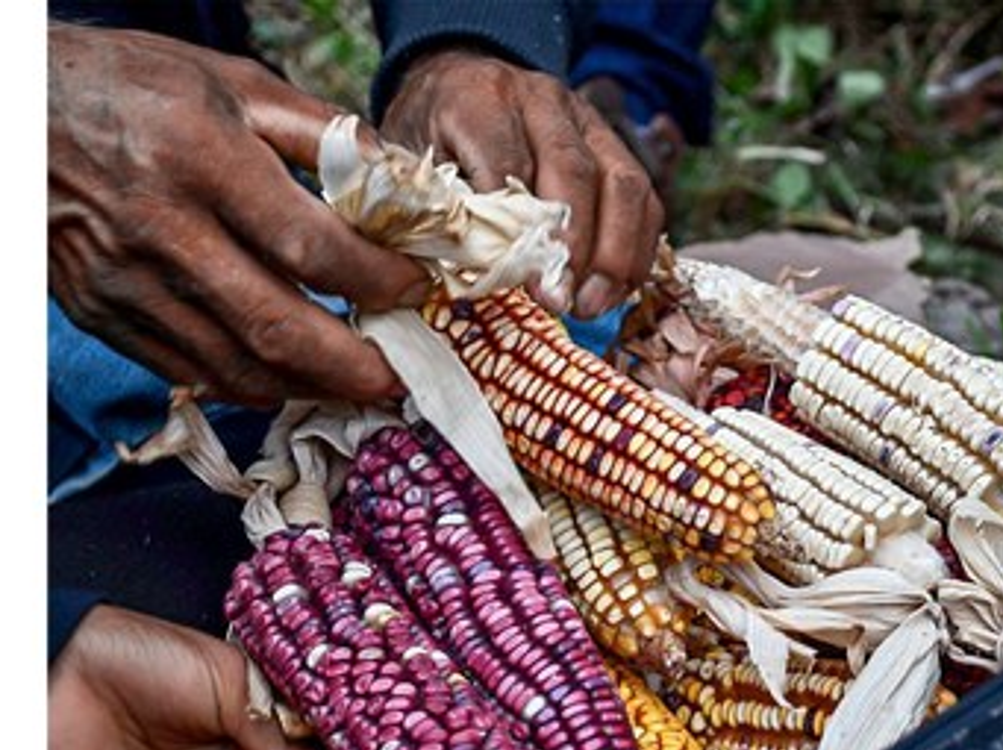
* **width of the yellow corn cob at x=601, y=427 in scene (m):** 0.040
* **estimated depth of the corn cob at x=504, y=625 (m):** 0.856
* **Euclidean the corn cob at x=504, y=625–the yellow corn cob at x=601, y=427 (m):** 0.069
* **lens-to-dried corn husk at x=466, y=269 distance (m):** 0.875
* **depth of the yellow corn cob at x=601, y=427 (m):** 0.881
